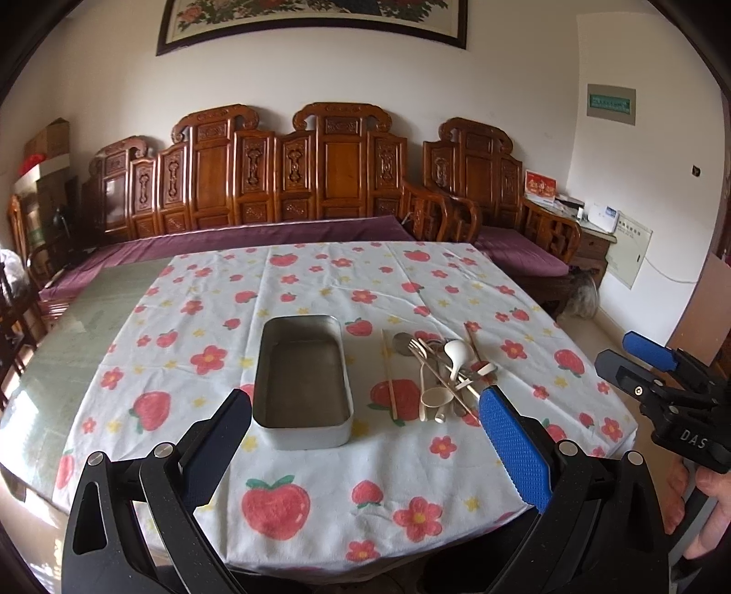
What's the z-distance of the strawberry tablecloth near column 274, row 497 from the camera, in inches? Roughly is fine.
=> 10 in.
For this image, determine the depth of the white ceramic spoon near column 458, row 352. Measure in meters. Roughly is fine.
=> 0.43 m.
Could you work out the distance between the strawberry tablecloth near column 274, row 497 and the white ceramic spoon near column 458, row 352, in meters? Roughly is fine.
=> 0.34 m.
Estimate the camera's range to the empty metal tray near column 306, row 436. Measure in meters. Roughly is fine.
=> 0.29 m.
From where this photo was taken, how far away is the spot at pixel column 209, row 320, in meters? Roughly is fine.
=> 0.50 m.
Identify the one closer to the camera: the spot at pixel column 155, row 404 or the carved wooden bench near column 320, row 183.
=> The spot at pixel column 155, row 404.
